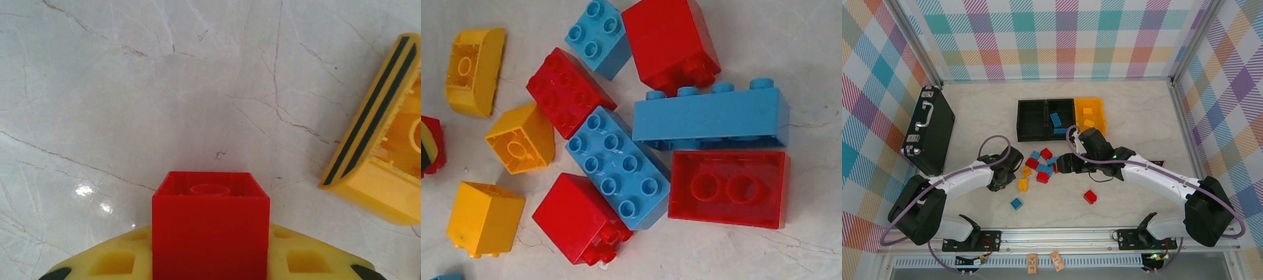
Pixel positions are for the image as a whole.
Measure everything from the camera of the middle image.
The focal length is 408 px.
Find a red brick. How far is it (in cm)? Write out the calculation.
Location: (582, 216)
Edges: (550, 188), (613, 258)
Span in pixels = sqrt((613 - 550)**2 + (258 - 188)**2) = 94 px
Real span ~ 5.1 cm
Distance from the camera = focal length * real span / span in pixels = 408 * 5.1 / 94 = 22.1 cm
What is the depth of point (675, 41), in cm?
18.4
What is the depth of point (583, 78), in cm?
22.7
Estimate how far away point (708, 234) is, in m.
0.202
